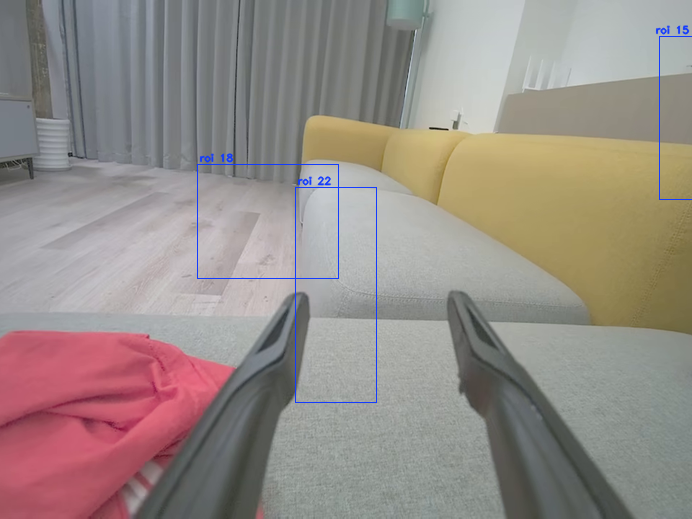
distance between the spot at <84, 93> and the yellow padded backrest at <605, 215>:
391 centimeters.
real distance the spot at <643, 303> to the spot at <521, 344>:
45 centimeters.
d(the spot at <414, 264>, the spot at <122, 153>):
353 centimeters.
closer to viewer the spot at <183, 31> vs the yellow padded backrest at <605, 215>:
The yellow padded backrest at <605, 215>.
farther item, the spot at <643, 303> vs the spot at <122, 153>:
The spot at <122, 153>.
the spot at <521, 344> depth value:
40 centimeters.
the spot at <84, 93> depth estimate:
314 centimeters.
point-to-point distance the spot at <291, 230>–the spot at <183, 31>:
228 centimeters.
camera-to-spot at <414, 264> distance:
69 centimeters.
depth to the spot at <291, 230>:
205 centimeters.
